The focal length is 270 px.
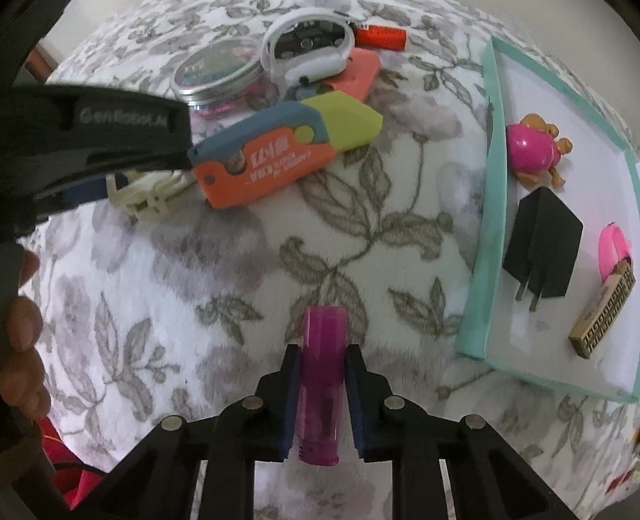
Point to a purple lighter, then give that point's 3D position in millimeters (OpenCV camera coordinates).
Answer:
(320, 380), at (0, 53, 111)

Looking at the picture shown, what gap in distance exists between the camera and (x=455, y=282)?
13.0cm

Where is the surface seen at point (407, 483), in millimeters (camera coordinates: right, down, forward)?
(20, 51, 43)

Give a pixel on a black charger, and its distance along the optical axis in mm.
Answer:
[540,249], 103 mm

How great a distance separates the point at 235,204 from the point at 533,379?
17.9 centimetres

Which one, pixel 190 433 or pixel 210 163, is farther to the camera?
pixel 210 163

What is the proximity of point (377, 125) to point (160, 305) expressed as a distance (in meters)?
0.159

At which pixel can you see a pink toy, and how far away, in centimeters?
[530,150], 11.0 centimeters

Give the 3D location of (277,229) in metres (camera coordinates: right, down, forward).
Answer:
(-0.022, -0.016, 0.139)

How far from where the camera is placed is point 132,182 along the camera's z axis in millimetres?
130

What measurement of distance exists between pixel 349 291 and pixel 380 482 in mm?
110

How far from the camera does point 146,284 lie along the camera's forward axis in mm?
134

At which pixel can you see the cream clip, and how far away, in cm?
[149, 195], 12.8 cm

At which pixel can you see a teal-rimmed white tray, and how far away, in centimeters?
[484, 253], 12.0 centimeters

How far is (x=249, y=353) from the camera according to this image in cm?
12.5

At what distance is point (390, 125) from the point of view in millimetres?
153

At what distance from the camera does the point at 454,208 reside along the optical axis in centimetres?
13.9

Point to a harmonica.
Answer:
[606, 314]

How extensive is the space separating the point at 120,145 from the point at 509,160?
0.190 m

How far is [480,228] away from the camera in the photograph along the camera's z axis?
0.136m

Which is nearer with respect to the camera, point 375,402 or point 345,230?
point 375,402

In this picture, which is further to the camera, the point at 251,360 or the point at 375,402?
the point at 251,360

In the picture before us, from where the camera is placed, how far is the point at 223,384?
12.1 cm
